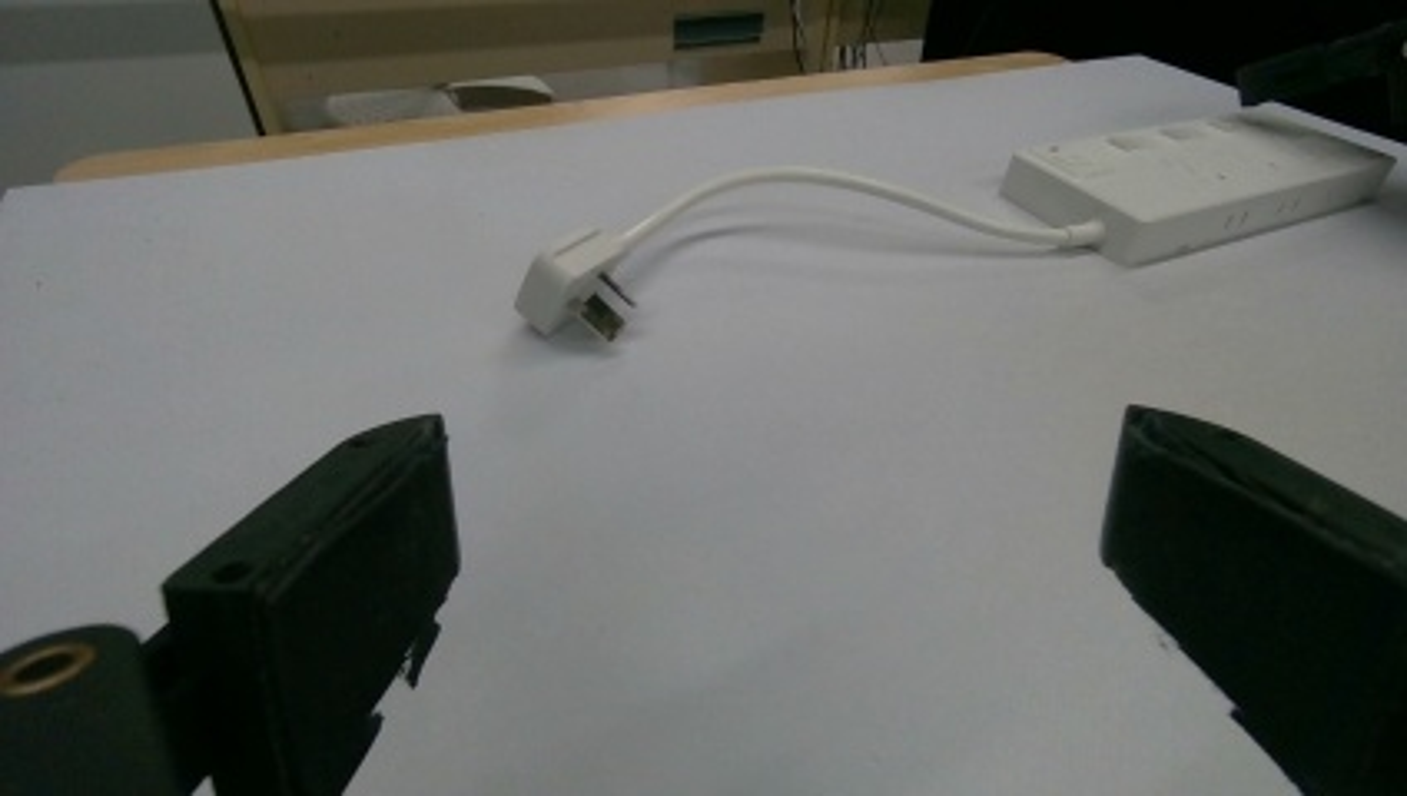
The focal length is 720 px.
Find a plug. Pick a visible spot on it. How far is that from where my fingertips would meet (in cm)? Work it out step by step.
Where the fingertips would meet: at (765, 446), depth ≈ 11.4 cm
Plug: at (569, 273), depth ≈ 25.3 cm
Ahead = object depth − fingertip depth = 25.3 − 11.4 = 13.9 cm
Right of the fingertips ≈ -5.7 cm
Down from the fingertips ≈ -5.1 cm
Straight-line distance = √(ahead² + right² + down²) = √(13.9² + (-5.7)² + (-5.1)²) = 15.9 cm
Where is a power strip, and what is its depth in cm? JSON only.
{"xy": [1199, 184], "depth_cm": 36.0}
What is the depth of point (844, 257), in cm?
33.5
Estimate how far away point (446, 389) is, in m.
0.251
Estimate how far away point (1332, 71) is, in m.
0.400
